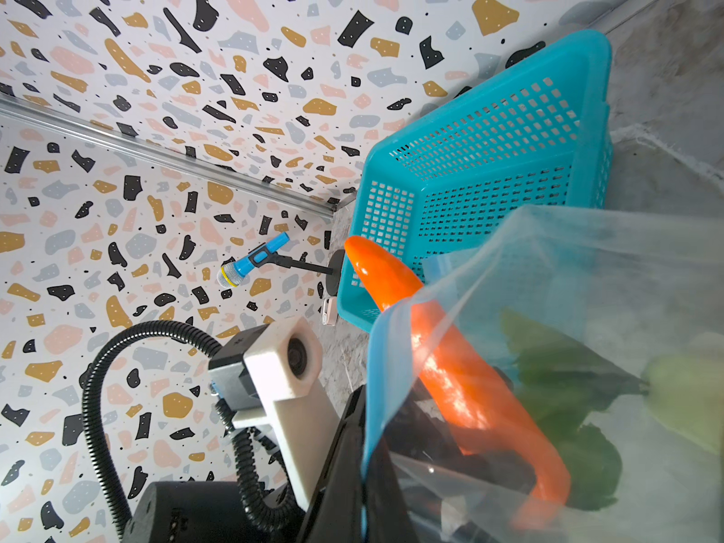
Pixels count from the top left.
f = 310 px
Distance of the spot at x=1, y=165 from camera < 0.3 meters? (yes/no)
no

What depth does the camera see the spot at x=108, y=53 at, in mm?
480 millimeters

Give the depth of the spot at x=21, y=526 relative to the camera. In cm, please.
59 centimeters

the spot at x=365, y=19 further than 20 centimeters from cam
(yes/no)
yes

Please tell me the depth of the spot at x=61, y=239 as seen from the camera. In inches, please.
26 inches

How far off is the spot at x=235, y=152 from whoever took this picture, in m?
0.71 meters

